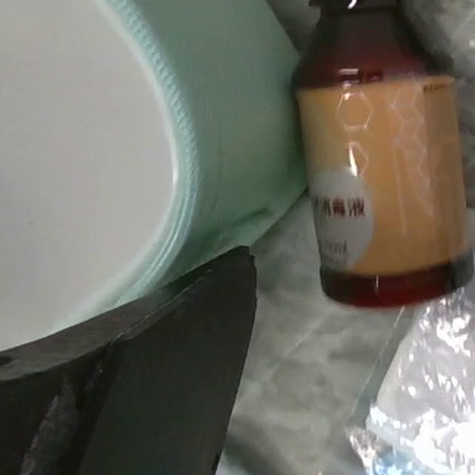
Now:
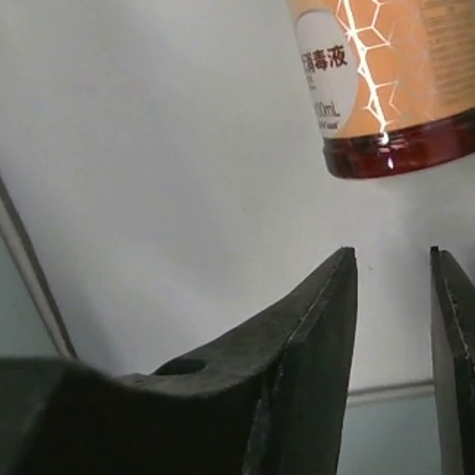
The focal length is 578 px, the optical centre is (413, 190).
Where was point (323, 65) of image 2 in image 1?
moved
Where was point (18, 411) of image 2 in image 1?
on the gripper
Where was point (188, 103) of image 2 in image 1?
out of view
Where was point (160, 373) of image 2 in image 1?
on the gripper
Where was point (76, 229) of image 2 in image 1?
out of view
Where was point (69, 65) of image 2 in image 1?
out of view
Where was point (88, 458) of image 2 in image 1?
on the gripper
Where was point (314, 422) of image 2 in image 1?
on the gripper
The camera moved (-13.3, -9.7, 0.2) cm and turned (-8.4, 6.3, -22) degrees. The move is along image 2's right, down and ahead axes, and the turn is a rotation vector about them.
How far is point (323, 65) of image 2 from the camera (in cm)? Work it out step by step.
In image 1: it moved, so can't triangulate
Depth by eye: about 13.0 cm
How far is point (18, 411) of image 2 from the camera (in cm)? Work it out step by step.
In image 1: it moves with the camera, so can't triangulate
Depth by eye: about 3.2 cm
